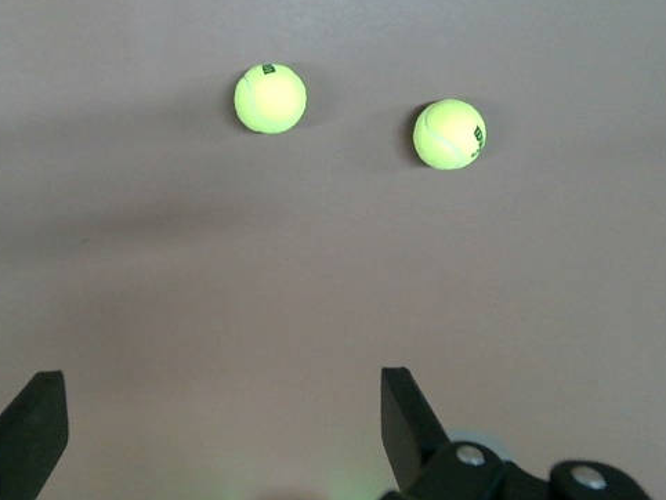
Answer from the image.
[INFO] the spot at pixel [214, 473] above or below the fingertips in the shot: below
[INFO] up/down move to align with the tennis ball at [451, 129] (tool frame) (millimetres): up: 71
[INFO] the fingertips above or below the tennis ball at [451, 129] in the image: below
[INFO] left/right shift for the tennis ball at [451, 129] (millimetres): right: 193
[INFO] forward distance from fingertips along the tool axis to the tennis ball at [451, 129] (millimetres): 342
